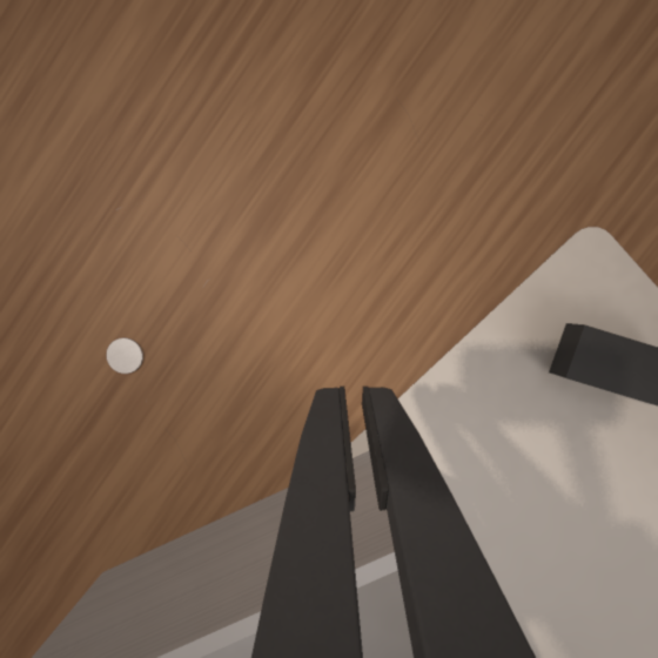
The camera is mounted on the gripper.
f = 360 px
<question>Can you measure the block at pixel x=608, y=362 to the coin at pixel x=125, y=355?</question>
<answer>27.5 centimeters</answer>
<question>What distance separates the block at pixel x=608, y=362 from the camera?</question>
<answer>19.7 centimeters</answer>
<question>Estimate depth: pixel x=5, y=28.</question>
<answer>19.9 centimeters</answer>
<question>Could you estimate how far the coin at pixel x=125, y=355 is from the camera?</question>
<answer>21.2 centimeters</answer>
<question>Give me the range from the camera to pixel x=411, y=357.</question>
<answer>21.4 centimeters</answer>
